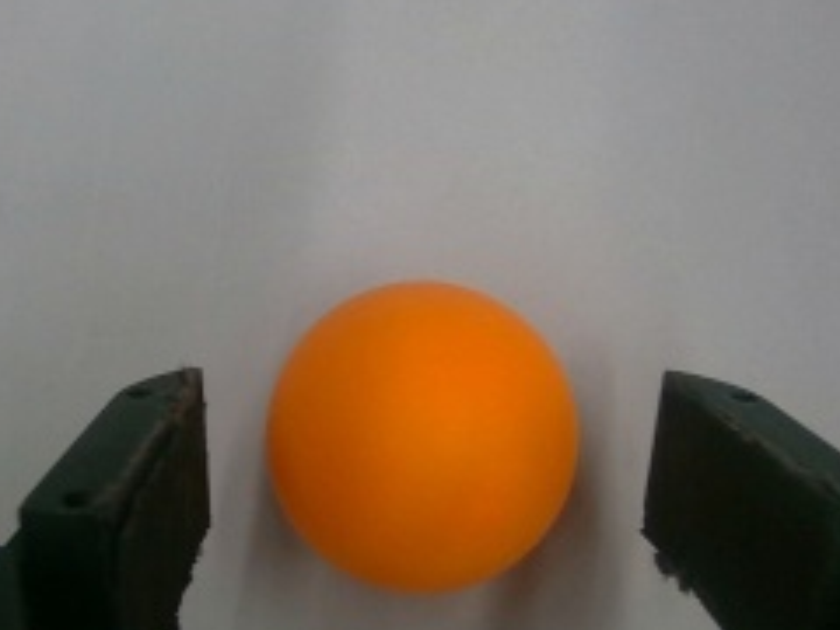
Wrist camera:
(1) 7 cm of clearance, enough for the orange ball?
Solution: Yes
